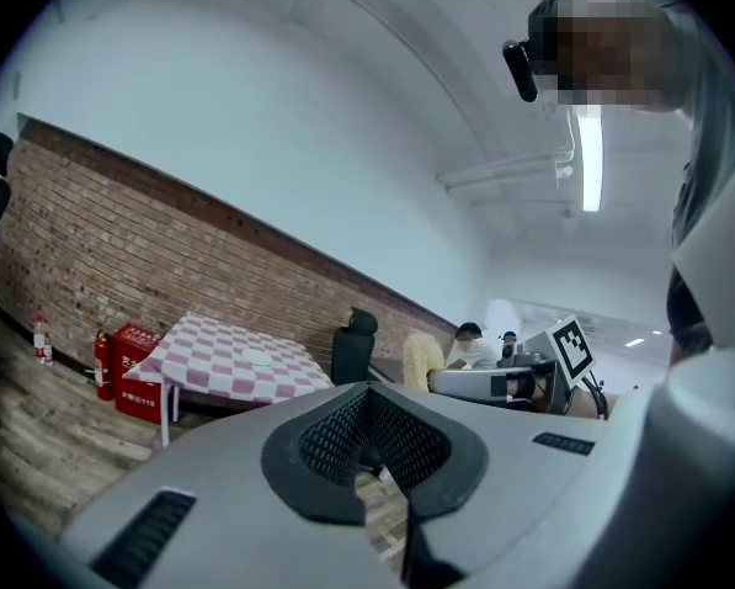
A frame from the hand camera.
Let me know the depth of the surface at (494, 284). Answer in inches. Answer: 106.7 in.
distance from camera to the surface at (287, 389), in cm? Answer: 71.4 cm.
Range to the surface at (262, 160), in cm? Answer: 85.1 cm.
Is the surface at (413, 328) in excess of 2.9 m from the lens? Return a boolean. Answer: False
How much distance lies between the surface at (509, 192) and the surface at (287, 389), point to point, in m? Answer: 2.877 m.
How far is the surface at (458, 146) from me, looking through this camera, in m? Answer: 1.534 m.
